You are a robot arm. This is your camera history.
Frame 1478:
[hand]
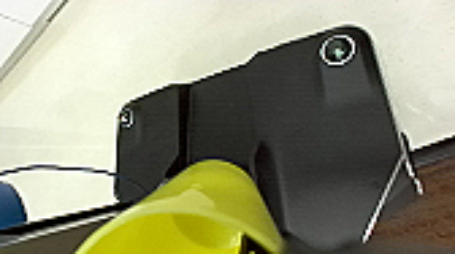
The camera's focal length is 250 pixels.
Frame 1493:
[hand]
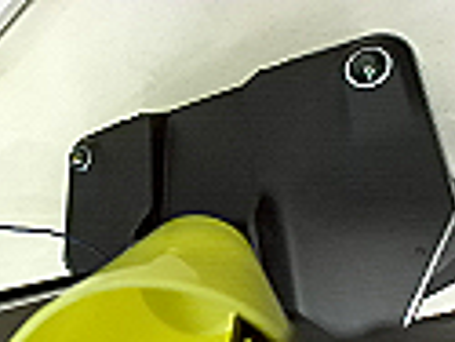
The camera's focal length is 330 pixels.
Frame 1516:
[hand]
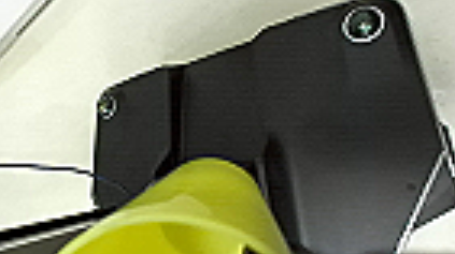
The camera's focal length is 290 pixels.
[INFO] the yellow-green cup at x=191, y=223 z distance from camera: 102 mm
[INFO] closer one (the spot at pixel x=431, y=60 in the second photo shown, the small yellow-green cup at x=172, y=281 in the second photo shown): The small yellow-green cup at x=172, y=281 in the second photo shown
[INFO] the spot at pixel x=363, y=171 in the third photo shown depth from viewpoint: 399 mm
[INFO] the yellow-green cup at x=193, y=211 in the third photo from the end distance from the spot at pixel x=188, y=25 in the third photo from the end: 865 mm
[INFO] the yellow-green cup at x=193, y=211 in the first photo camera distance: 107 mm
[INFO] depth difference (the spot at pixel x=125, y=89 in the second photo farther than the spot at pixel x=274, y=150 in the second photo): 544 mm
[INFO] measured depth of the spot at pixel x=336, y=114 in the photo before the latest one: 448 mm
